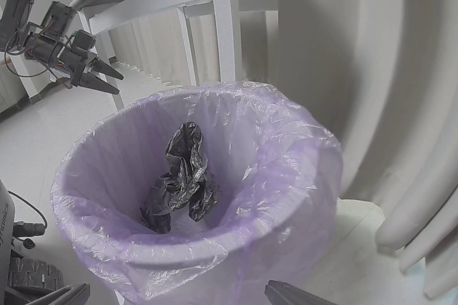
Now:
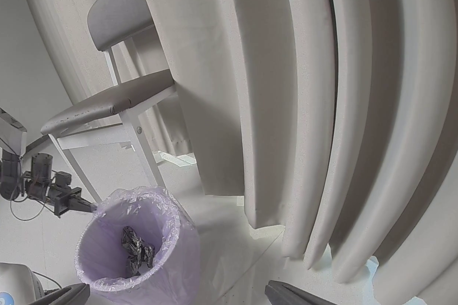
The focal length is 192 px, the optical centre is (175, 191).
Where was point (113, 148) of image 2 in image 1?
[151, 85]
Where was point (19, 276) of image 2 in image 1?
out of view
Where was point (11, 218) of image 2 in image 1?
[21, 143]
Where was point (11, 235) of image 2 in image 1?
[16, 159]
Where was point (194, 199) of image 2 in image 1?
hidden
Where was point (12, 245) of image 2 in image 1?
[13, 169]
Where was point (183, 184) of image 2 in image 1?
hidden
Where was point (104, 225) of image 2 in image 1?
[132, 125]
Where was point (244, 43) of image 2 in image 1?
out of view
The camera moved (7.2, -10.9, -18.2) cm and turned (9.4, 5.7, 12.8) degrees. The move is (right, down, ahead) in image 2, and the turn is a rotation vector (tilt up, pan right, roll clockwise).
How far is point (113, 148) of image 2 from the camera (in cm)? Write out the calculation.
Same point in image 1: (151, 85)
Lens distortion: too large to triangulate
Depth ≈ 139.2 cm
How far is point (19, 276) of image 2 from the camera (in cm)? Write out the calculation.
Same point in image 1: out of view, so can't triangulate
Depth ≈ 35.4 cm
